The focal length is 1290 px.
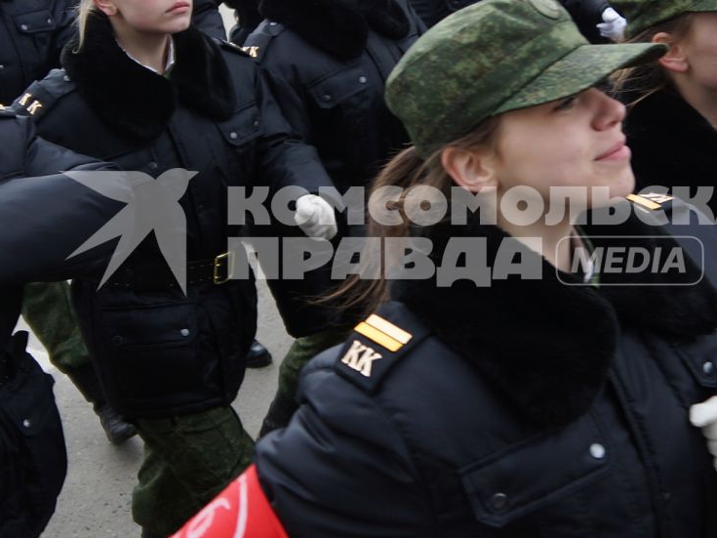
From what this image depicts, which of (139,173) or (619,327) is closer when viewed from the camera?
(619,327)

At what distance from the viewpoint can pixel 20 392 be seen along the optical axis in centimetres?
318

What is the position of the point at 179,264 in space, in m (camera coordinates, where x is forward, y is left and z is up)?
(3.68, 0.50, 0.02)

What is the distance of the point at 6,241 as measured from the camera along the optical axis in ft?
9.25

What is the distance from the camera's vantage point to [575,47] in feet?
6.44

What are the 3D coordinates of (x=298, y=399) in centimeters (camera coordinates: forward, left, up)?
(199, 9, -20)

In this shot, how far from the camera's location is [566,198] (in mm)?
1959

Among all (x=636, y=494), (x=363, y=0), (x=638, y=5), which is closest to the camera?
(x=636, y=494)

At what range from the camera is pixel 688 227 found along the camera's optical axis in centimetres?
219

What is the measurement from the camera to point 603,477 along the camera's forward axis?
6.12ft

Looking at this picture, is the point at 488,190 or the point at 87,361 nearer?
the point at 488,190

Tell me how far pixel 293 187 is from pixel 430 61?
1.84 meters

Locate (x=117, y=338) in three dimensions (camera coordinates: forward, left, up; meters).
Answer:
(3.66, 0.67, -0.19)

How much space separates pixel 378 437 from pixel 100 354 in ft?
6.80

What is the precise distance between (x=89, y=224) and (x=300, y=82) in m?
1.64

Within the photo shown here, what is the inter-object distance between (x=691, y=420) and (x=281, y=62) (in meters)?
2.78

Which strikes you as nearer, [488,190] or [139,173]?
[488,190]

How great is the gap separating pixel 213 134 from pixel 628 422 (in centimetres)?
222

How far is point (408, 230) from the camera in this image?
205 centimetres

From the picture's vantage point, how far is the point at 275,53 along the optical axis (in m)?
4.45

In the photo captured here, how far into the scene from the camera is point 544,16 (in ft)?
6.42

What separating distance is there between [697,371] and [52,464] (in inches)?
71.9

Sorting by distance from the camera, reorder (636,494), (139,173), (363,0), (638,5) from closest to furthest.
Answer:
(636,494) < (638,5) < (139,173) < (363,0)
